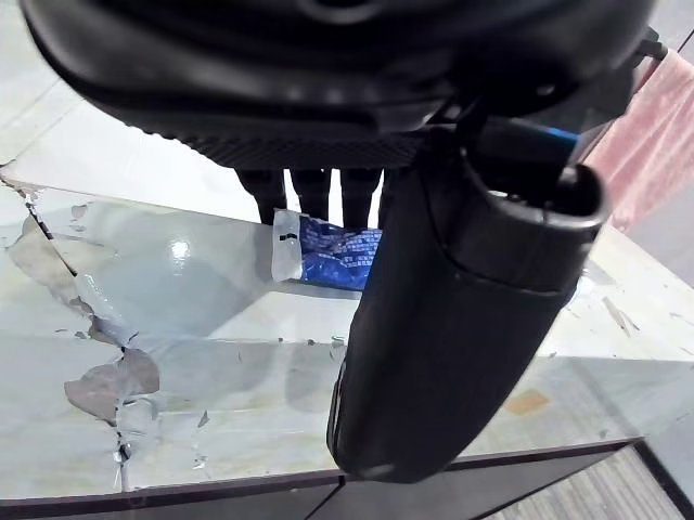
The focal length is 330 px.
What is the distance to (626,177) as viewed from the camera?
685mm

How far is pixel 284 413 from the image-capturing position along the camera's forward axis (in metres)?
0.164

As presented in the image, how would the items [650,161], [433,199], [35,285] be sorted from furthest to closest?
[650,161] → [35,285] → [433,199]

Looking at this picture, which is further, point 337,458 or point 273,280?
point 273,280

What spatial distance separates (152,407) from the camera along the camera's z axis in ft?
0.450

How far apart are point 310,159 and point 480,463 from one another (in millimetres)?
316

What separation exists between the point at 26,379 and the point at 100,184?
95mm

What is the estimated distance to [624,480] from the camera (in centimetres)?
113.4

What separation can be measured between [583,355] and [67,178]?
0.290 meters

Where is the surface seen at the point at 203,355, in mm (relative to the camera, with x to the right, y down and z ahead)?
(-60, 30, 124)

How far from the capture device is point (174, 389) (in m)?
0.132

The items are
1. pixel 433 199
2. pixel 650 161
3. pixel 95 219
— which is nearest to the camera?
pixel 433 199

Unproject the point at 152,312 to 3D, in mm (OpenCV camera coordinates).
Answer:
(-76, 13, 119)

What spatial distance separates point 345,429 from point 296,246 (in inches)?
4.00

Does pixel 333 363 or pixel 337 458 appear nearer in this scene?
pixel 337 458

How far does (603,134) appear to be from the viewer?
2.034 feet

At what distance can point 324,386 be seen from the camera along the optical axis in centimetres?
15.6

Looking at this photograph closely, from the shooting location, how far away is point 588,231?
39mm

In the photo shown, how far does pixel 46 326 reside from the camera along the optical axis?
0.339 feet

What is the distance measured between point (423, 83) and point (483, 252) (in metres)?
0.026

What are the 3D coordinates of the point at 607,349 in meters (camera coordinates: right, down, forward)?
(0.156, 0.047, 0.211)

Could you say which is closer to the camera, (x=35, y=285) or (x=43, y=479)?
(x=35, y=285)

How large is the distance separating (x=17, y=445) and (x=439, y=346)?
18.8 cm
